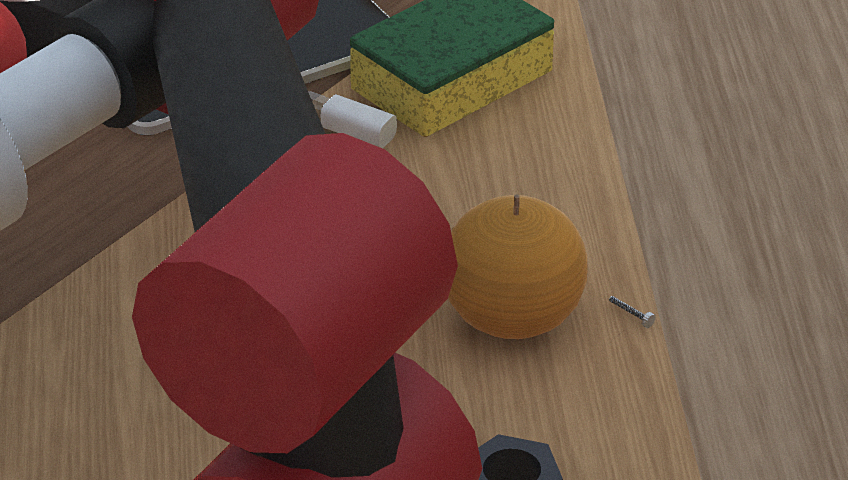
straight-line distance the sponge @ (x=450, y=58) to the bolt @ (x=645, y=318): 0.2 metres
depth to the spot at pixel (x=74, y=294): 1.3 metres
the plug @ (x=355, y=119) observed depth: 1.4 metres
